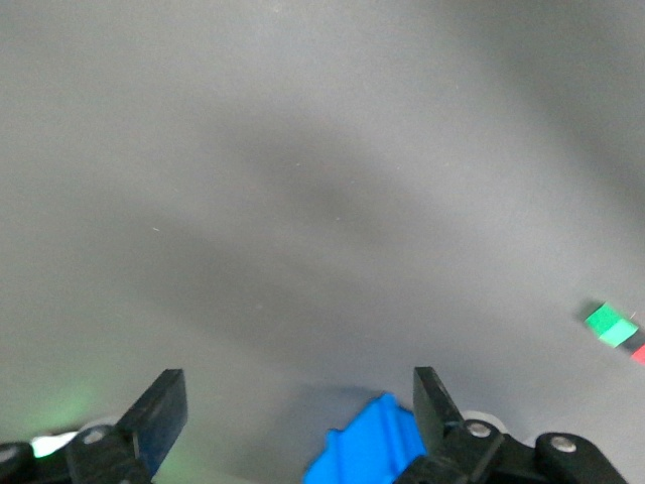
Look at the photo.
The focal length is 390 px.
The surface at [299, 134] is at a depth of 408 mm.
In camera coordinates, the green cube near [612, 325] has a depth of 516 mm.
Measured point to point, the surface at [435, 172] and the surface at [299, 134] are 156 mm apart.
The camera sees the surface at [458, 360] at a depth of 577 mm.
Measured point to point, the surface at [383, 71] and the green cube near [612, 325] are 448 mm apart.
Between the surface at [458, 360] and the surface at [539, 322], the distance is 126 mm.
